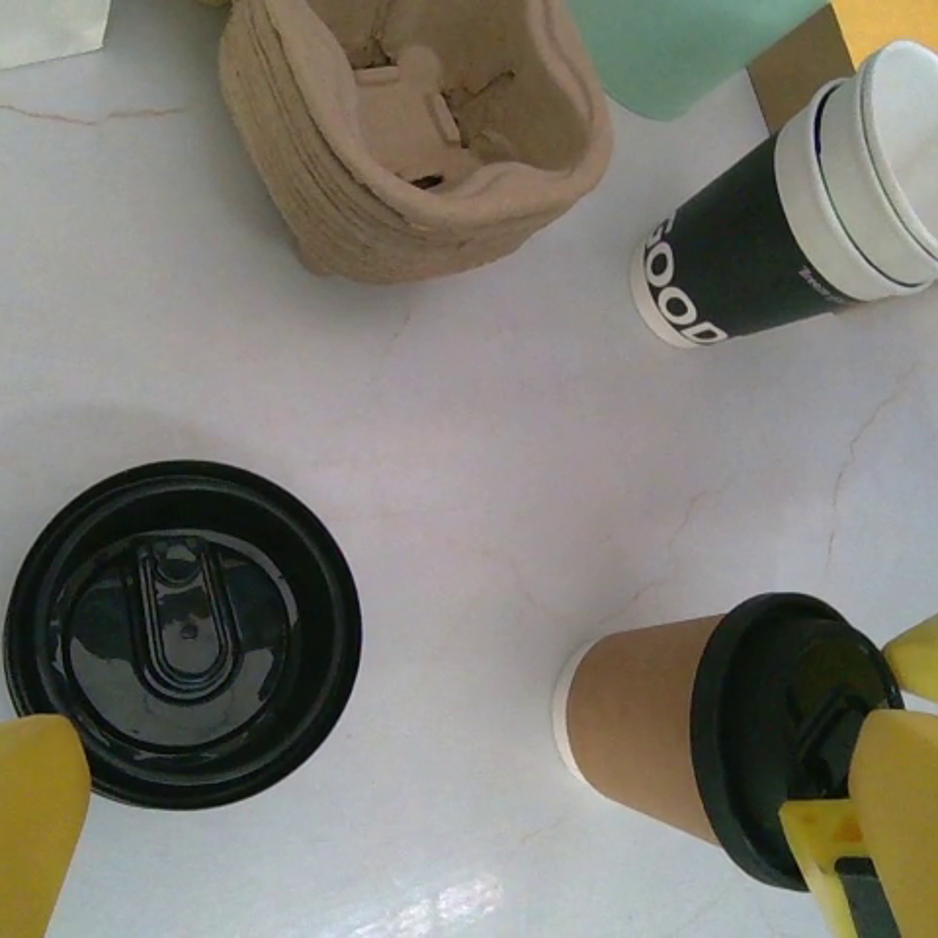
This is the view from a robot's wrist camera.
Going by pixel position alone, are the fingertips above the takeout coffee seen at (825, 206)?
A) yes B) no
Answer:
B) no
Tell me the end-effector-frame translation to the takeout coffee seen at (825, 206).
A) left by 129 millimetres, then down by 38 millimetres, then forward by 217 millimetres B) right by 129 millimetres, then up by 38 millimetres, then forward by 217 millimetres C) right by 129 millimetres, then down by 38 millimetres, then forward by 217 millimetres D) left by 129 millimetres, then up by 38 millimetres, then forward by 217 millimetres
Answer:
B) right by 129 millimetres, then up by 38 millimetres, then forward by 217 millimetres
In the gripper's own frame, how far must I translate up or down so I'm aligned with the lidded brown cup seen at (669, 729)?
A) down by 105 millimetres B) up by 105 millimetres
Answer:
A) down by 105 millimetres
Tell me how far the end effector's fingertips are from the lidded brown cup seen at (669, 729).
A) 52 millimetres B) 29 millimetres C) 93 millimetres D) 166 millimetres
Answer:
D) 166 millimetres
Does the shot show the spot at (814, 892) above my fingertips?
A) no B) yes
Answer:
A) no
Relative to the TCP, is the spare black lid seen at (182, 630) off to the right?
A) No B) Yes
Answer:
A) No
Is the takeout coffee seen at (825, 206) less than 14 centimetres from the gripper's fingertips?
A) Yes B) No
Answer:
B) No
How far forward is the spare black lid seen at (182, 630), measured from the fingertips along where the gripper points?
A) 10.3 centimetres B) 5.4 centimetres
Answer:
A) 10.3 centimetres
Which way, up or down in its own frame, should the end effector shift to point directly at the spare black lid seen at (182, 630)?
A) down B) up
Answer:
A) down
